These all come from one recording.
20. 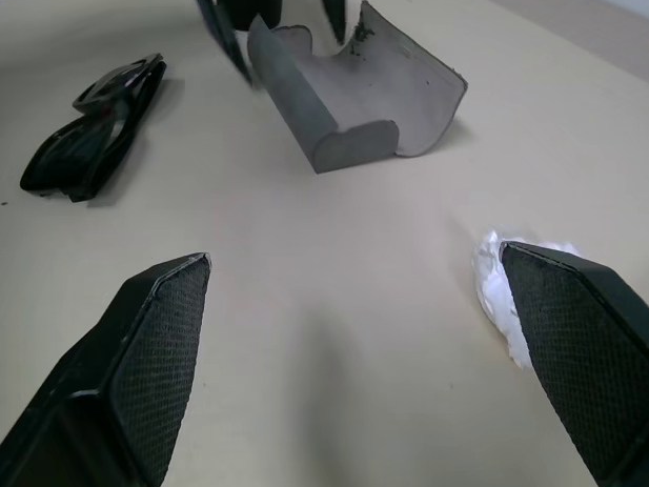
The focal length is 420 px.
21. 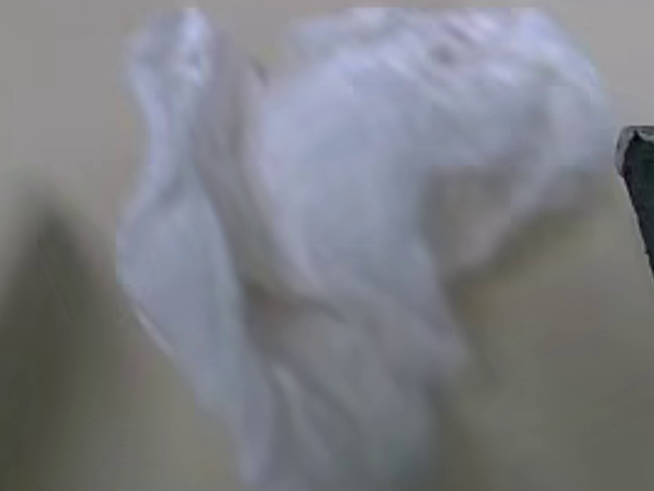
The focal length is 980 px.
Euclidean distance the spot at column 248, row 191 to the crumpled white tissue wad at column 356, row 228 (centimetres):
1.2
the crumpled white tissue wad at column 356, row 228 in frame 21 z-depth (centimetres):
10.4
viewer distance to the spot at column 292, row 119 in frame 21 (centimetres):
10.7
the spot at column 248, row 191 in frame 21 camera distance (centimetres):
10.5
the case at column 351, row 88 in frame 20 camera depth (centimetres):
32.6
